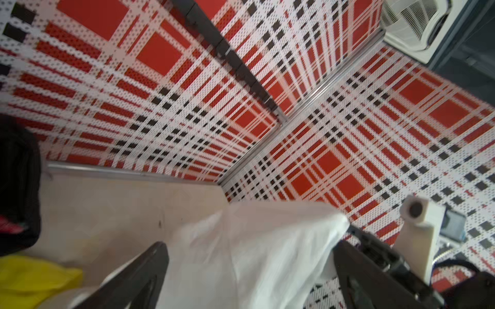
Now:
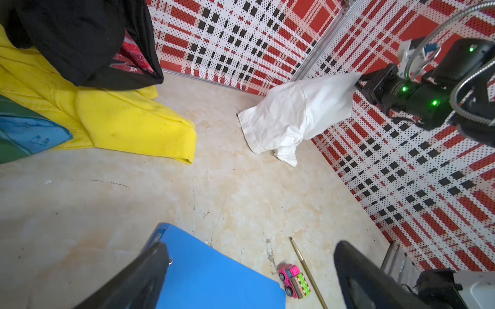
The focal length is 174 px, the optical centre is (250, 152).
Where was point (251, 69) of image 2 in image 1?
[190, 159]
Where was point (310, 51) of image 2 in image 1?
[250, 148]
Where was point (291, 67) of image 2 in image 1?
[232, 158]
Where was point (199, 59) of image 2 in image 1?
[127, 152]
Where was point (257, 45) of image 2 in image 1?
[199, 142]
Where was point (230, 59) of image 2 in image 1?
[167, 152]
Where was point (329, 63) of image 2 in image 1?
[266, 163]
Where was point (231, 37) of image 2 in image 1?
[170, 136]
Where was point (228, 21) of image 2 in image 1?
[167, 125]
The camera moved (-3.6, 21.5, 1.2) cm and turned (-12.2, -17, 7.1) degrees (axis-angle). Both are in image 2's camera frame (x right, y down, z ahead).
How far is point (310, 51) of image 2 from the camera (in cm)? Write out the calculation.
Same point in image 1: (250, 148)
Lens distortion: small, but non-square pixels can throw off triangulation
Depth ≈ 78.8 cm
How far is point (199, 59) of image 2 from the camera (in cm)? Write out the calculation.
Same point in image 1: (127, 152)
Lens distortion: small, but non-square pixels can throw off triangulation
Depth ≈ 60.1 cm
